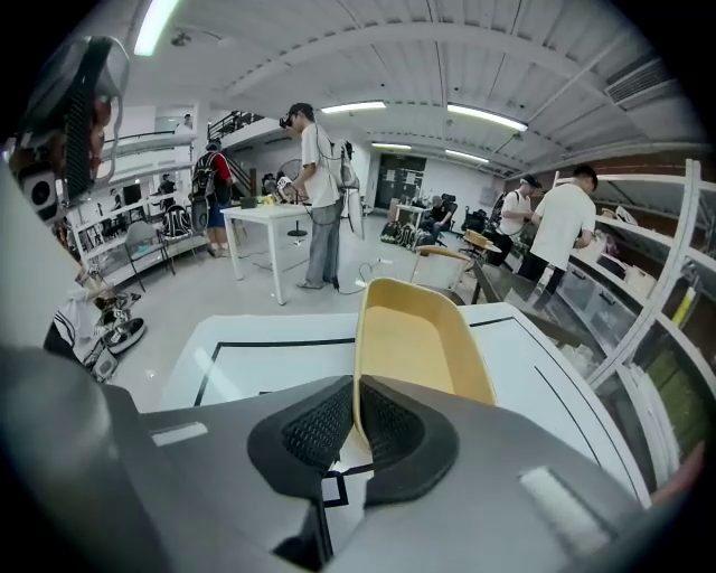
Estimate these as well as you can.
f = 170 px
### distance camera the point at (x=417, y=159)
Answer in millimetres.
about 4648 mm

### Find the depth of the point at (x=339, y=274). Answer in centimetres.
about 206.7 cm

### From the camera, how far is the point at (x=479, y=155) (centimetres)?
about 344.8 cm

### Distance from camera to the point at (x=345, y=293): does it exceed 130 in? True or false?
false

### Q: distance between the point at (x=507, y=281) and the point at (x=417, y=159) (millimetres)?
about 5870 mm

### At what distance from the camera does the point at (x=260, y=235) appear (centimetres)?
about 301.6 cm

